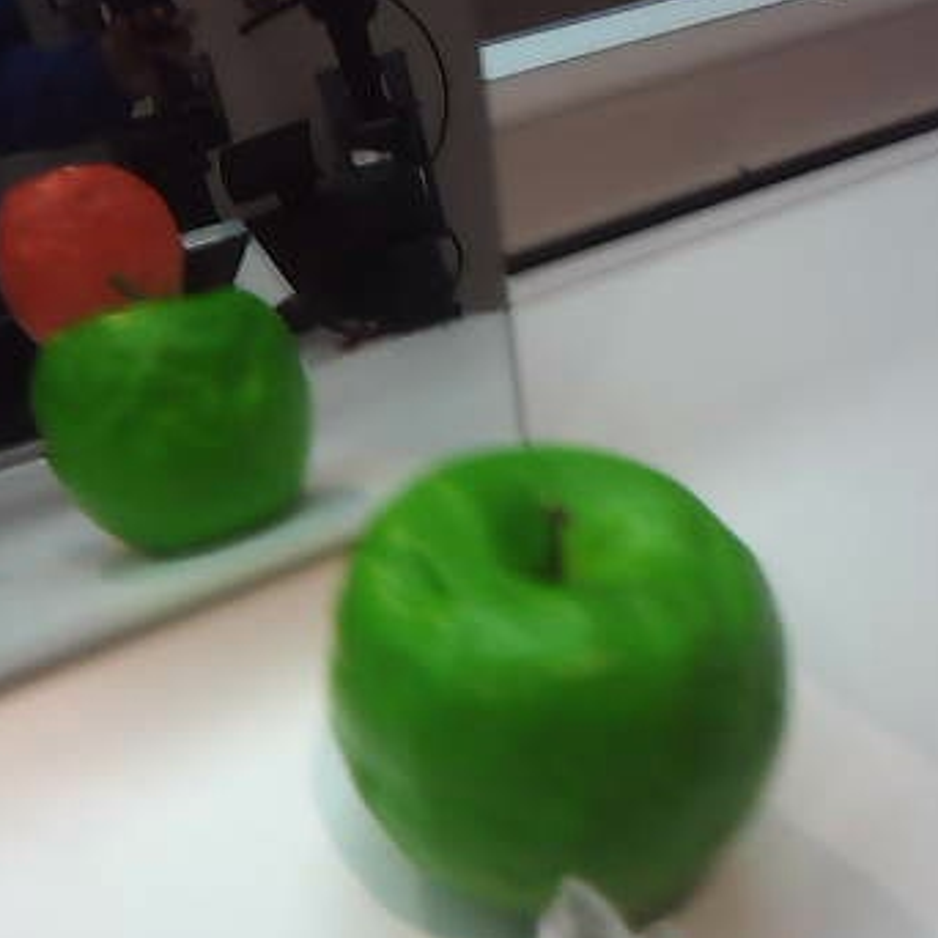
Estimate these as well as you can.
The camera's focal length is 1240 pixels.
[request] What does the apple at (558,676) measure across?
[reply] 3.0 inches
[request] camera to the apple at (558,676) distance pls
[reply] 7.3 inches
